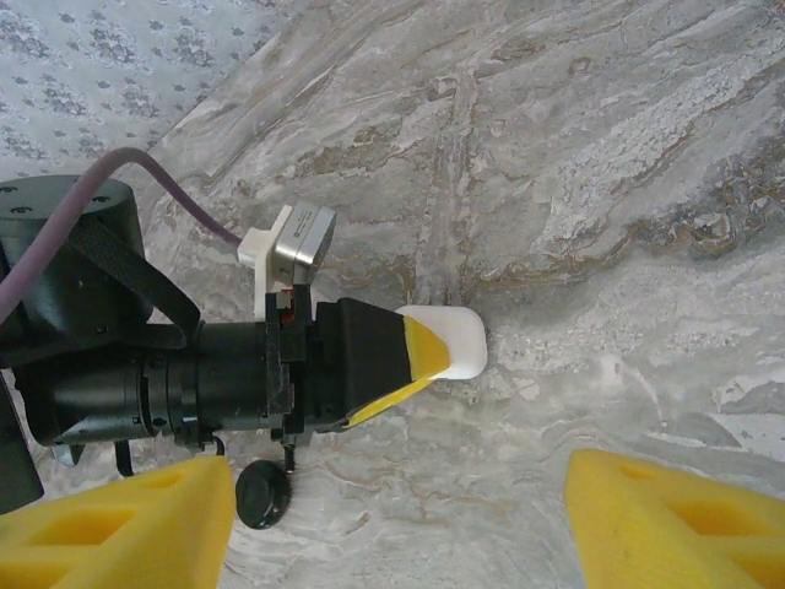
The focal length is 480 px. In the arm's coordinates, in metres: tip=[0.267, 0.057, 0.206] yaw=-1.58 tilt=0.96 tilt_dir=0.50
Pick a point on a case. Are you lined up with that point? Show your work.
Case: pixel (456, 341)
Spot straight below the gripper: (617, 467)
Error right in the picture ≈ -0.073 m
Error up in the picture ≈ 0.070 m
Picture right, in the arm's axes = (cos(yaw), sin(yaw)) = (cos(-1.58), sin(-1.58)) = (-0.009, -1.000)
Picture up, in the arm's axes = (-sin(yaw), cos(yaw)) = (1.000, -0.009)
Move = error right × picture right + error up × picture up = -0.073 × (-0.009, -1.000) + 0.070 × (1.000, -0.009) = (0.071, 0.072) m
Target = tip + move = (0.267, 0.057) + (0.071, 0.072) = (0.338, 0.129) m
Length of the move = √(0.071² + 0.072²) = 0.101 m
Lined up (within 0.02 m)? 0.101 ≥ 0.02, so no
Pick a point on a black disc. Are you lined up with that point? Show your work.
Black disc: pixel (263, 495)
Spot straight below the gripper: (617, 467)
Error right in the picture ≈ -0.243 m
Error up in the picture ≈ -0.019 m
Picture right, in the arm's axes = (cos(yaw), sin(yaw)) = (cos(-1.58), sin(-1.58)) = (-0.009, -1.000)
Picture up, in the arm's axes = (-sin(yaw), cos(yaw)) = (1.000, -0.009)
Move = error right × picture right + error up × picture up = -0.243 × (-0.009, -1.000) + (-0.019) × (1.000, -0.009) = (-0.017, 0.243) m
Target = tip + move = (0.267, 0.057) + (-0.017, 0.243) = (0.250, 0.300) m
Length of the move = √((-0.017)² + 0.243²) = 0.244 m
Lined up (within 0.02 m)? 0.244 ≥ 0.02, so no
